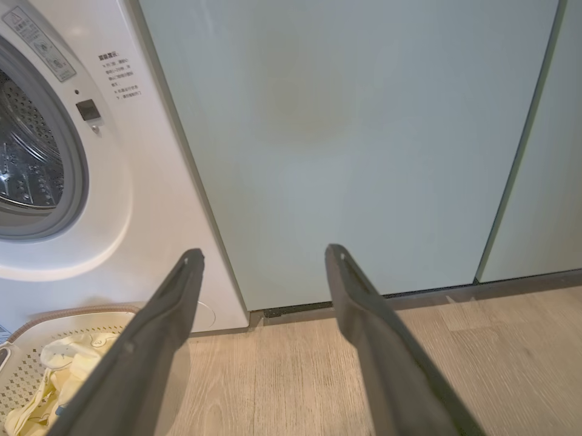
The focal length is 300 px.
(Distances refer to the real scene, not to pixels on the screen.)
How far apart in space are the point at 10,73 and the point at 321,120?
0.357m

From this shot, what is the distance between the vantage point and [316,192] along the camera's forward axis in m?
0.404

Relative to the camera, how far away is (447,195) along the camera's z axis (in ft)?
1.412

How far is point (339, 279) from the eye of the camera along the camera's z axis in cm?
8.7

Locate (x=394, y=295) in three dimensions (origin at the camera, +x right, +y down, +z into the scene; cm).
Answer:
(19.6, 14.8, 57.9)

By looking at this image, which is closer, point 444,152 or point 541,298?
point 444,152

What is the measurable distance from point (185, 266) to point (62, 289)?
1.851 feet

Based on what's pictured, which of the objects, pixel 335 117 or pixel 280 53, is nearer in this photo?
pixel 280 53

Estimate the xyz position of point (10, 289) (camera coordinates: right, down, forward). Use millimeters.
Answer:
(-510, 130, 481)

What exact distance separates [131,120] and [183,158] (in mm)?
72

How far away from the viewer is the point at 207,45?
0.287 m

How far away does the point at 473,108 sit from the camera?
35.8 cm

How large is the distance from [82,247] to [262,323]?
369 mm

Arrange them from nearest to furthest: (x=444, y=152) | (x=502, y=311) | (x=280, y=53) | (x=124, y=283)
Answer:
1. (x=280, y=53)
2. (x=444, y=152)
3. (x=124, y=283)
4. (x=502, y=311)

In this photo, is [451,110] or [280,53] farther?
[451,110]

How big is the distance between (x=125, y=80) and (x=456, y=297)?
0.689m

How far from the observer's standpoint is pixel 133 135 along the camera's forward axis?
1.092 feet

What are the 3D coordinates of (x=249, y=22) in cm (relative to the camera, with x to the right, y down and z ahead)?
(-4.0, -18.9, 28.0)

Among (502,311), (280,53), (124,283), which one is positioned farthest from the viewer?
(502,311)

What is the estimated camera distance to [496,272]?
1.786 feet

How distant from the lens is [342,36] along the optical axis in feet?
0.975

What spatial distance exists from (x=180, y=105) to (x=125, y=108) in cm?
6.3

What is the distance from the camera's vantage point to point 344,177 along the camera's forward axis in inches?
15.56
